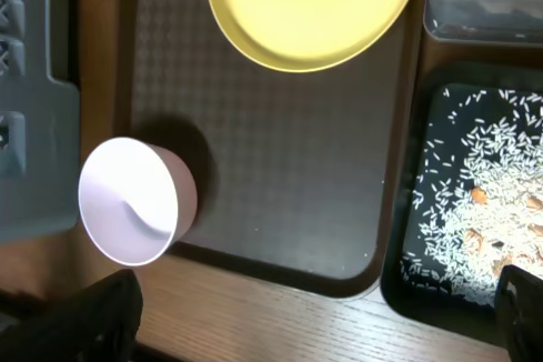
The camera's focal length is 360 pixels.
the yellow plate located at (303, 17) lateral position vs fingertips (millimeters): left 8
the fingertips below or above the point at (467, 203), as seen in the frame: below
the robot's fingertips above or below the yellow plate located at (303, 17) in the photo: below
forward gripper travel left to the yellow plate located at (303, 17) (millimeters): 262
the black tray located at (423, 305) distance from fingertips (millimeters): 226
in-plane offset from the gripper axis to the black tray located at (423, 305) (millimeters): right 89, down 149
